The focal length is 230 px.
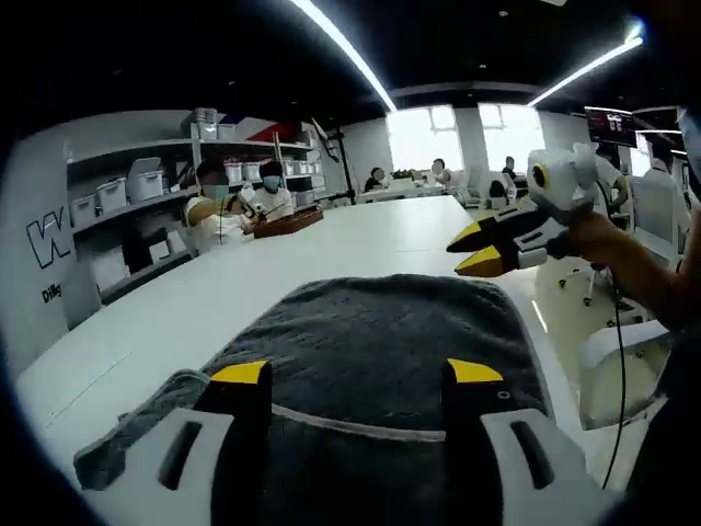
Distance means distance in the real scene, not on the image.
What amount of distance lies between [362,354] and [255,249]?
2.434ft

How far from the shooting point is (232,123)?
2975 millimetres

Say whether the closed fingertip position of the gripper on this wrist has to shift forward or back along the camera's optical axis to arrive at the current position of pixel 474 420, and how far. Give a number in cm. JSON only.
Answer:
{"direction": "back", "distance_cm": 6.7}

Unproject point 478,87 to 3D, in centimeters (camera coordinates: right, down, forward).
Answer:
(263.7, -373.7, 332.9)

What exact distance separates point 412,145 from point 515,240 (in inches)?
218.88

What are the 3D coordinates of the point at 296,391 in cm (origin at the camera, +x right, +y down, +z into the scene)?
(-5.0, 11.1, 17.4)

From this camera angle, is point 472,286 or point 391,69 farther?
point 391,69

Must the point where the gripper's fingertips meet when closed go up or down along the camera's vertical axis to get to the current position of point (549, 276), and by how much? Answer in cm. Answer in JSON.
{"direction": "up", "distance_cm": 2.9}

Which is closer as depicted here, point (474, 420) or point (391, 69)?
point (474, 420)

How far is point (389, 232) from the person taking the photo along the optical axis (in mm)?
683

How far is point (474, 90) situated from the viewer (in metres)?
3.49

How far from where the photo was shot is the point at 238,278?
523mm

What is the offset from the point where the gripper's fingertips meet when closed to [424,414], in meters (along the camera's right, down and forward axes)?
(0.052, 0.056, 0.007)

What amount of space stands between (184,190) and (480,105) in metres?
6.07

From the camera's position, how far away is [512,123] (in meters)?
3.90

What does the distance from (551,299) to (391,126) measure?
5.75 m

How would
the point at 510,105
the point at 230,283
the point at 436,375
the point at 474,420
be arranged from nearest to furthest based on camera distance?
the point at 474,420 < the point at 436,375 < the point at 230,283 < the point at 510,105

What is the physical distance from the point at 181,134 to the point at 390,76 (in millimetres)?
3631

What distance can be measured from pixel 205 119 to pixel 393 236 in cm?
273.1

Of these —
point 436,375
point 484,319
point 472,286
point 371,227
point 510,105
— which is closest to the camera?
point 436,375

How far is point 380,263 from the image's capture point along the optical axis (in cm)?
45.4

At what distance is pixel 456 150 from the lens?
15.198 ft

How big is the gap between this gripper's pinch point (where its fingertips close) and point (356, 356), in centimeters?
9.3

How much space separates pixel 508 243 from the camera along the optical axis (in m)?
0.20

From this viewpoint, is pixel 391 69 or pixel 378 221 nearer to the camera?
pixel 378 221

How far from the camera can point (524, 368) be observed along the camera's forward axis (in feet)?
0.45

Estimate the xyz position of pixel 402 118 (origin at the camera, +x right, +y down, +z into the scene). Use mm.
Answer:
(1161, -3459, 4724)
